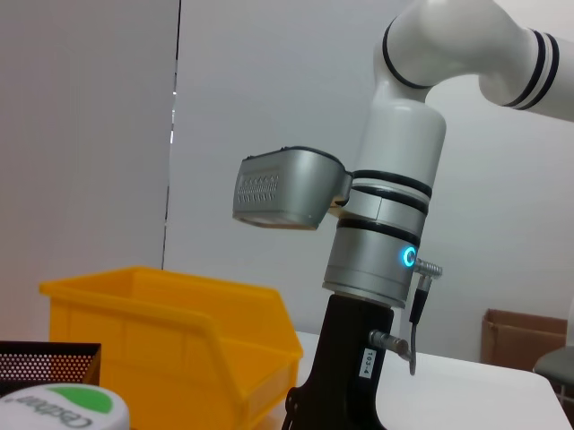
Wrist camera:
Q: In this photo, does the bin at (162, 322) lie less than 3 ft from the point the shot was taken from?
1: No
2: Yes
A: 2: Yes
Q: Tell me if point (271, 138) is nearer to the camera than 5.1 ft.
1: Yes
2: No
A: 1: Yes
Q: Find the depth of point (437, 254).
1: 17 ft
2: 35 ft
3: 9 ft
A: 3: 9 ft
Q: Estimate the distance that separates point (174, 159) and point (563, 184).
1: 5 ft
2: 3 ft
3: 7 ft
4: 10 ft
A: 3: 7 ft
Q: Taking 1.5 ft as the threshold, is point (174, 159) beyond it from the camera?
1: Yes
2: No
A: 1: Yes
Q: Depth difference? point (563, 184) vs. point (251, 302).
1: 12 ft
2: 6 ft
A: 2: 6 ft
